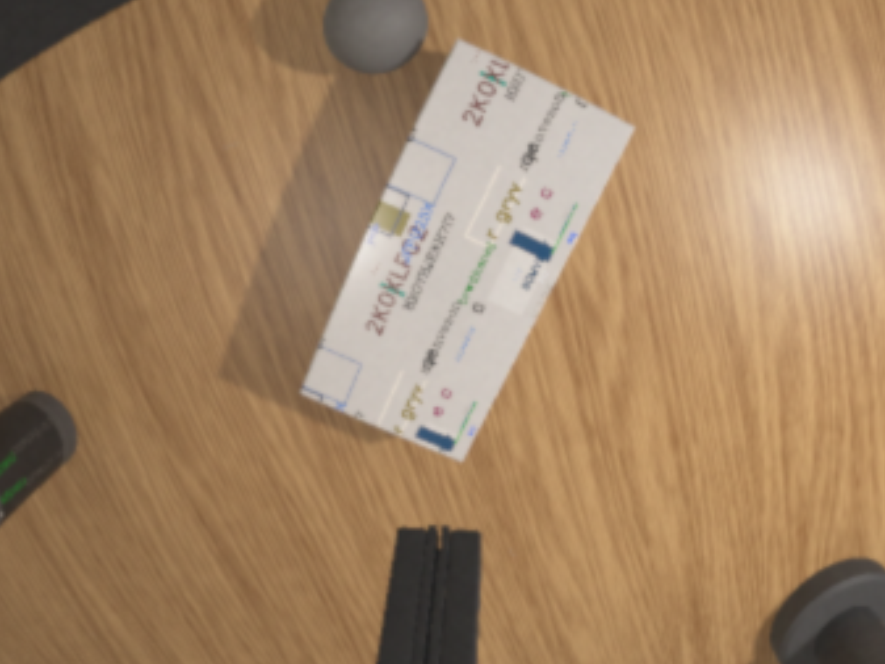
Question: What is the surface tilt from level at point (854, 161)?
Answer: 0°

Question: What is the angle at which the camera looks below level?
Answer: 74°

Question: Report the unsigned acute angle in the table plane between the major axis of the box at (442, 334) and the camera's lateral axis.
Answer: 66°

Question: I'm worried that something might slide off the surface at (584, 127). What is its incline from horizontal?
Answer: 0°

